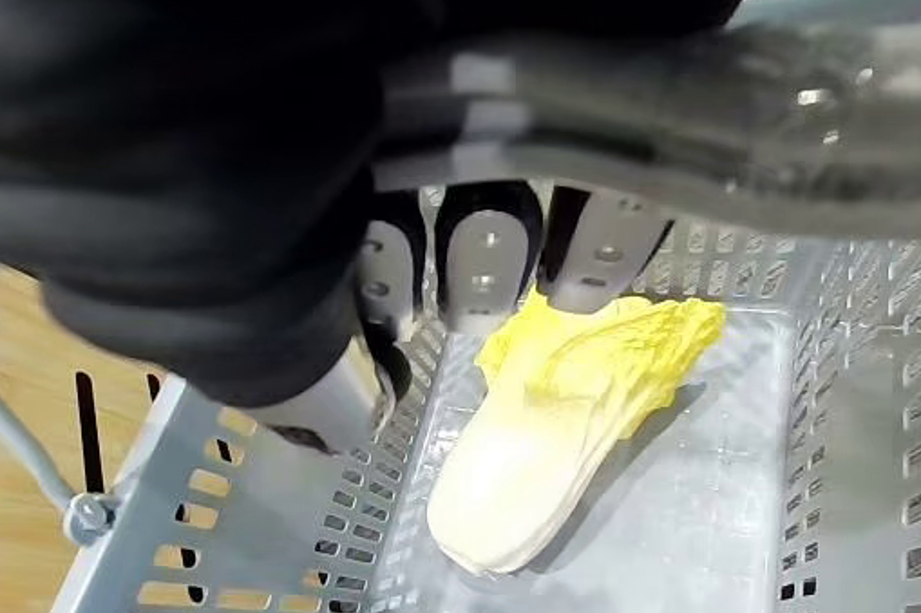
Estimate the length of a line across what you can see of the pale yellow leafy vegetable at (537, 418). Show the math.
True size ≈ 16.5 cm
Edge pixels: (433, 536), (644, 298)
Size in pixels = sqrt((644 - 433)^2 + (536 - 298)^2) = 318 px
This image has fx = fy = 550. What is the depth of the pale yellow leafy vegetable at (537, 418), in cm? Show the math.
Distance from the camera = focal length * true size / size in pixels = 550 * 16.5 / 318 = 28.5 cm
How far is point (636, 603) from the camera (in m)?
0.270
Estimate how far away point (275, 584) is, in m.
0.256
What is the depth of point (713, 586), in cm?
25.8
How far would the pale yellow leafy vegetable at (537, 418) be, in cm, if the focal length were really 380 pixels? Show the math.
Distance from the camera = focal length * true size / size in pixels = 380 * 16.5 / 318 = 19.7 cm
